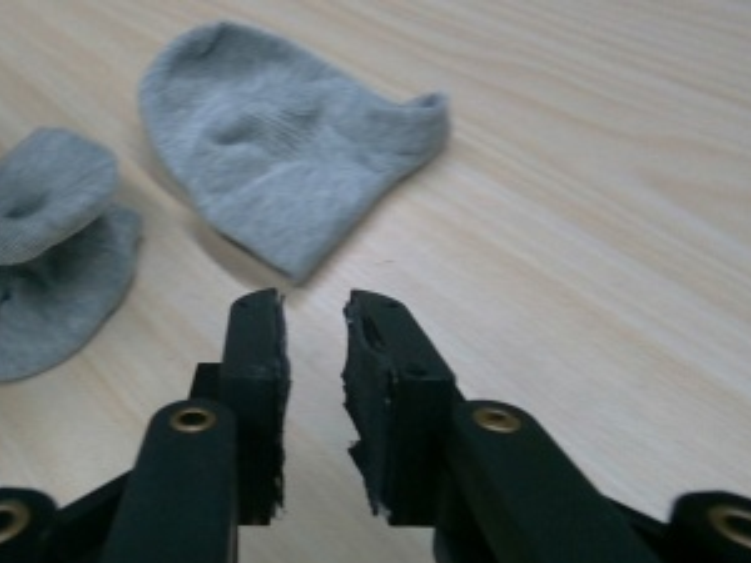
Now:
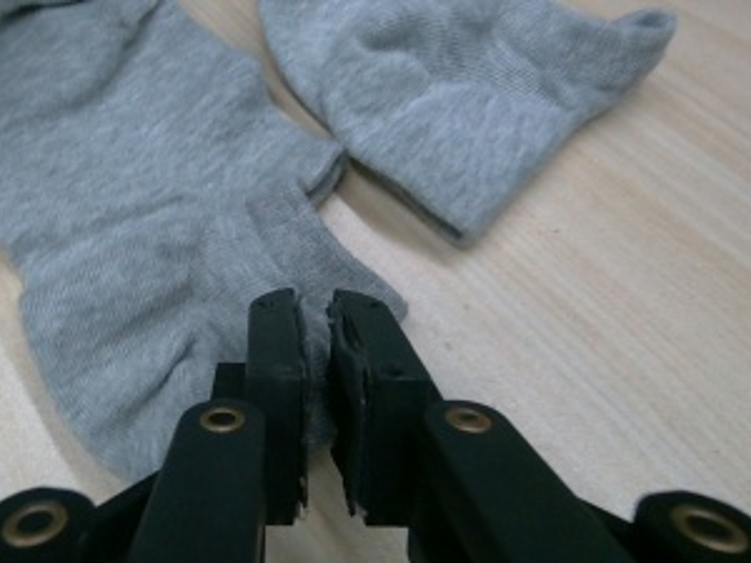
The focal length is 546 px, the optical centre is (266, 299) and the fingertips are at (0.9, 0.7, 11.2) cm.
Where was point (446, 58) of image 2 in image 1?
[282, 144]
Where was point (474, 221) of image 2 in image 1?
[297, 263]
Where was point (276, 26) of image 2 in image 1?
[157, 130]
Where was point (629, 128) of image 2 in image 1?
[444, 175]
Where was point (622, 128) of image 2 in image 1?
[438, 175]
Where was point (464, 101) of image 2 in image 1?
[292, 175]
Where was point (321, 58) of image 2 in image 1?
[191, 152]
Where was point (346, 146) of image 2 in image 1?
[203, 217]
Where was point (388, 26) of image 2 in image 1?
[230, 126]
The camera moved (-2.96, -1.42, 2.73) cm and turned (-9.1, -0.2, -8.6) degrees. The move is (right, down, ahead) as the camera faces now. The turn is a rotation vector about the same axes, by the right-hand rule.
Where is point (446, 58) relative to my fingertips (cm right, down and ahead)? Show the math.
Match in image 1: (282, 144)
Lens distortion: small
Without the rotation = (282, 144) rotated by (9.1, 0.2, 8.6) degrees = (316, 50)
Disparity in x = 316 - 446 = -130 px
Pixels from centre = 316 - 266 = 50 px
Depth = (focal length * move right - pixels from centre * move ahead) / disparity = (546 * (-2.96) - 50 * 2.73) / (-130) = (-1616.16 - 136.5) / (-130) = -1752.66 / (-130) = 13.5 cm
Right of the camera = (x - centre x) * depth / focal length = (446 - 266) * 13.5 / 546 = 4.5 cm
Down from the camera = (y - centre y) * depth / focal length = (58 - 299) * 13.5 / 546 = -6.0 cm
Offset = (right, down, depth) - fingertips = (4.5, -6.0, 13.5) - (0.9, 0.7, 11.2) = (3.6, -6.7, 2.3) cm
Between the fingers? no
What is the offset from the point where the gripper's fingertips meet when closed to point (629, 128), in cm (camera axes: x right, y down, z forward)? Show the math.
Match in image 1: (444, 175)
Lens distortion: small
Without the rotation = (444, 175) rotated by (9.1, 0.2, 8.6) degrees = (479, 110)
Disparity in x = 479 - 629 = -150 px
Pixels from centre = 479 - 266 = 213 px
Depth = (focal length * move right - pixels from centre * move ahead) / disparity = (546 * (-2.96) - 213 * 2.73) / (-150) = (-1616.16 - 581.49) / (-150) = -2197.65 / (-150) = 14.7 cm
Right of the camera ≈ 9.9 cm
Down from the camera ≈ -4.7 cm
Offset = (right, down, depth) - fingertips = (9.9, -4.7, 14.7) - (0.9, 0.7, 11.2) = (9.0, -5.4, 3.5) cm
Between the fingers? no
